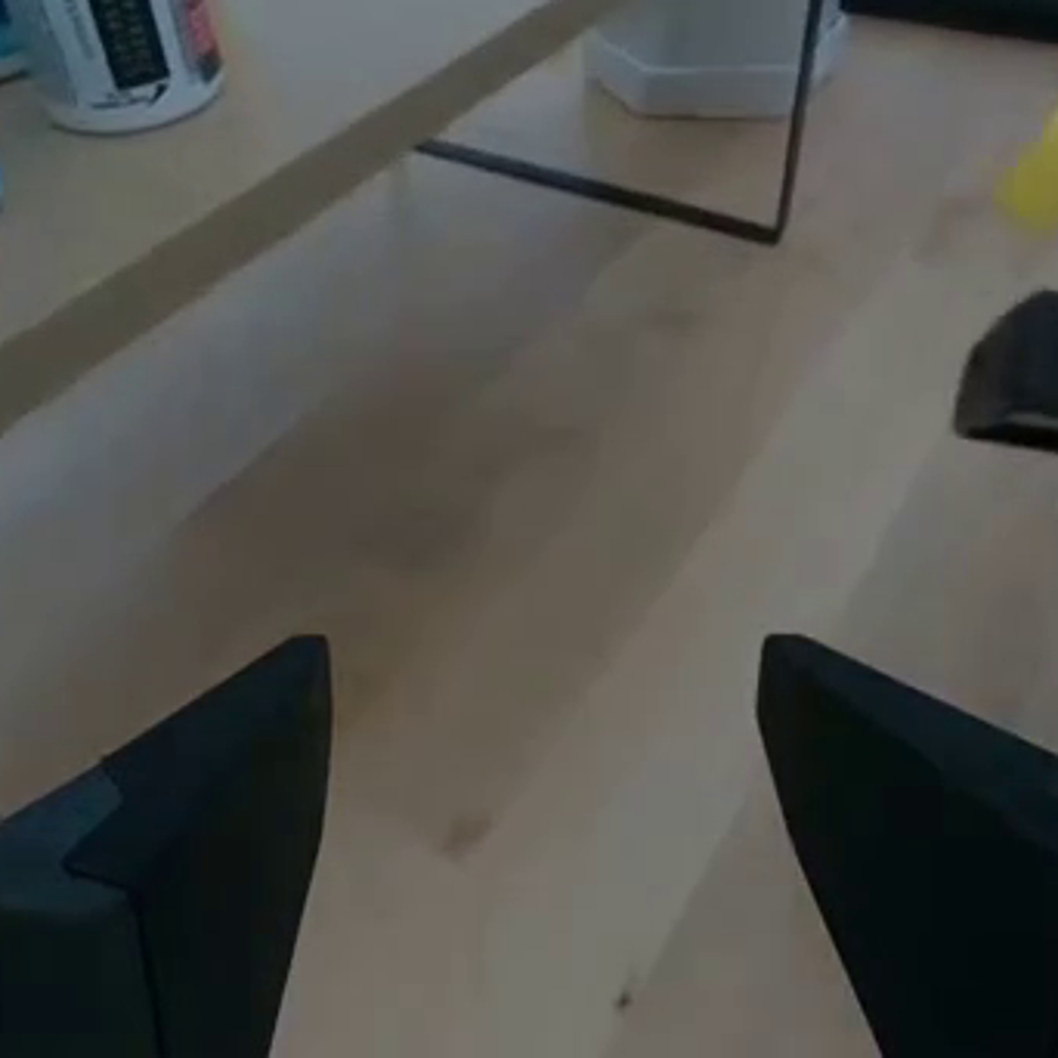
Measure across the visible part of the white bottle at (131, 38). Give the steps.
Real size: about 3.2 cm
Endpoints: (23, 38), (215, 38)
Size in pixels = 215 - 23 = 192 px
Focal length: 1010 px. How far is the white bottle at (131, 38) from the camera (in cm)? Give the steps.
Depth = focal length * real size / size in pixels = 1010 * 3.2 / 192 = 16.8 cm
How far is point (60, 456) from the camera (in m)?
0.345
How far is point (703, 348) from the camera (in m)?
0.360
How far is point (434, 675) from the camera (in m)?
0.269
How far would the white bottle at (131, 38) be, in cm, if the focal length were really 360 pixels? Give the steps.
Depth = focal length * real size / size in pixels = 360 * 3.2 / 192 = 6.0 cm
